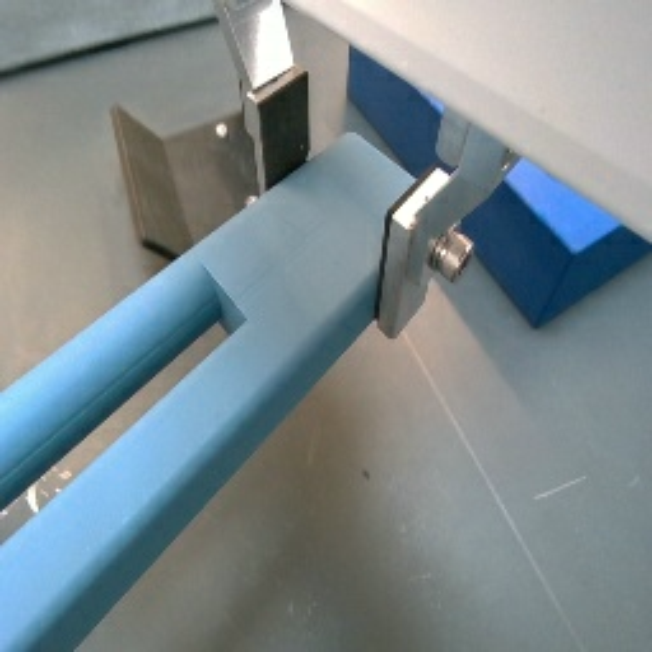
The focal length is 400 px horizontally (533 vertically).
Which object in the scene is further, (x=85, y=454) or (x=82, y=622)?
(x=85, y=454)

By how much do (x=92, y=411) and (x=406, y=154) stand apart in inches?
10.25

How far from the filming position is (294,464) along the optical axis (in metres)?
0.203

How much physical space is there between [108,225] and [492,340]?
0.269 meters

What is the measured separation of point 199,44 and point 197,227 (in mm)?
219

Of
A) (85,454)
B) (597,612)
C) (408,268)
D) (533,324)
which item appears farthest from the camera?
(533,324)

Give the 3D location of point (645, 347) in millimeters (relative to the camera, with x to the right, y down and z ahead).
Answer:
(193, 10, 233)

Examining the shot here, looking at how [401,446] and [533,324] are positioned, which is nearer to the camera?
[401,446]

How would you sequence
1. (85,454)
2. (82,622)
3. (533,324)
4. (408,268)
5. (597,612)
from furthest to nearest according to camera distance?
1. (533,324)
2. (85,454)
3. (597,612)
4. (408,268)
5. (82,622)

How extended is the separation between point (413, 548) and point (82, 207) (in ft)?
0.943

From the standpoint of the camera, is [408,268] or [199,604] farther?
[199,604]

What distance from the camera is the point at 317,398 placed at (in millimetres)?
220

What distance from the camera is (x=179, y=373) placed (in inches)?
9.02

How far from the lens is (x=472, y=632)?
168 mm

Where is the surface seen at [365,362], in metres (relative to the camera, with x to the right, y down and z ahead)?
(0.027, 0.016, 0.231)

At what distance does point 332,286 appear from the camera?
0.430 feet

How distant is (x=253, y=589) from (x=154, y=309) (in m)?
0.107

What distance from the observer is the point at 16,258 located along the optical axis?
27.3cm

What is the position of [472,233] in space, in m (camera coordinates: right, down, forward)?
(0.102, -0.046, 0.262)

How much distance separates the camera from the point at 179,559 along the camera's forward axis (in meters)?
0.184

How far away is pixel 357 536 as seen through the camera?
0.187 m

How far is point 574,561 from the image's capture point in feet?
0.590

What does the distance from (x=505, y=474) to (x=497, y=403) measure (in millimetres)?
31
